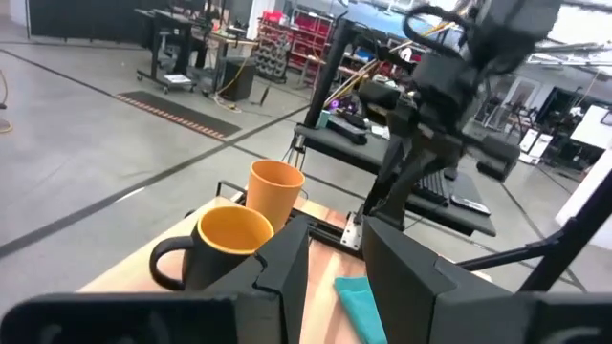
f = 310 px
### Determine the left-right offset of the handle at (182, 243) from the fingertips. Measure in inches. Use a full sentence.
The lateral shift required before the jaws line up with the handle at (182, 243) is 6.0 in left.

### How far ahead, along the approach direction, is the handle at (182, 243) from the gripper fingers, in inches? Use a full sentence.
The gripper's remaining advance to be level with the handle at (182, 243) is 7.9 in.

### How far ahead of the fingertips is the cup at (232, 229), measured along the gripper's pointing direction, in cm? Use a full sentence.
Along the tool axis, the cup at (232, 229) sits beyond the tool tip by 26.1 cm.

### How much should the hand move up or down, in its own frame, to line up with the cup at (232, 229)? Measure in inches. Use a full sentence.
For the arm to point straight at the cup at (232, 229), its up/down shift in the end effector's frame is 5.9 in down.

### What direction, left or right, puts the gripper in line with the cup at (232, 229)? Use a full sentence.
Compared with the jaws, the cup at (232, 229) is off to the left.

